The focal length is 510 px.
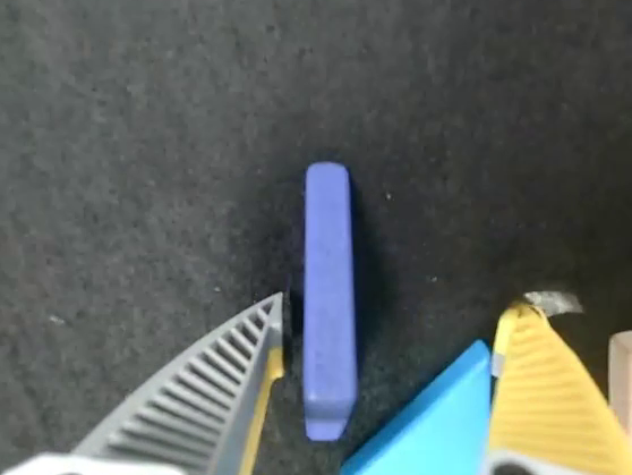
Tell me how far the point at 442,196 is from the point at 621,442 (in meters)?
0.052

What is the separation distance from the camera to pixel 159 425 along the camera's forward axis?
3.40 inches

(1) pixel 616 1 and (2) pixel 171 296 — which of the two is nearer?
(1) pixel 616 1

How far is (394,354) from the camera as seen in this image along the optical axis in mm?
118

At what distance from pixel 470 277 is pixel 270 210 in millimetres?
45

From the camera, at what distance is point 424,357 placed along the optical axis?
0.118m

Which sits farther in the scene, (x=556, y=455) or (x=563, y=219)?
(x=563, y=219)

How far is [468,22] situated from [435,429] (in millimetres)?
84

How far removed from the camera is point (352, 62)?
0.321 ft

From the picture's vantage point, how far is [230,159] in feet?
0.345

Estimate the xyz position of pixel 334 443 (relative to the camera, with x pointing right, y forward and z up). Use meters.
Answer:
(0.004, 0.125, -0.049)

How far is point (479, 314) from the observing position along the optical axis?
114 mm

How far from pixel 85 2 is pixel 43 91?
19mm

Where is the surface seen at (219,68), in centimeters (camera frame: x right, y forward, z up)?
(-1.9, 9.9, 3.3)

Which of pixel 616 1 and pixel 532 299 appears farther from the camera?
pixel 532 299

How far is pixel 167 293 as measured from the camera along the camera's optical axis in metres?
0.115

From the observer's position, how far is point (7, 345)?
0.121 m
